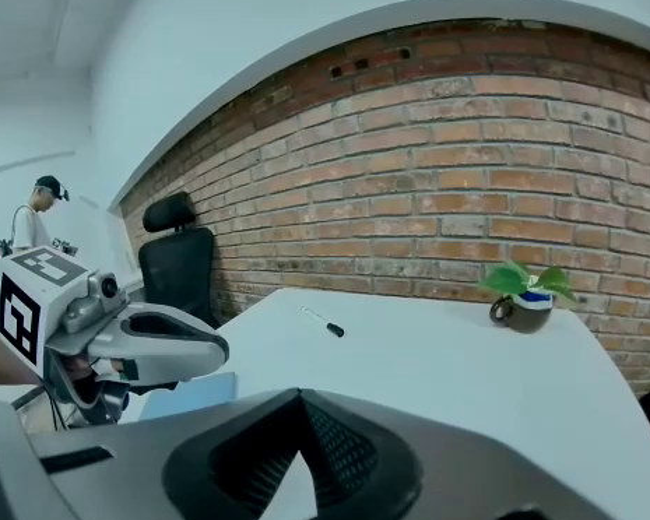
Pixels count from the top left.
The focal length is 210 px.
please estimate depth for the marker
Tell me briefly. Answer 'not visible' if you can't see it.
About 43.7 cm.
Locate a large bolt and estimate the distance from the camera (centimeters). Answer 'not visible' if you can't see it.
not visible
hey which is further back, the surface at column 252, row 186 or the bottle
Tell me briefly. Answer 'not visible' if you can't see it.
not visible
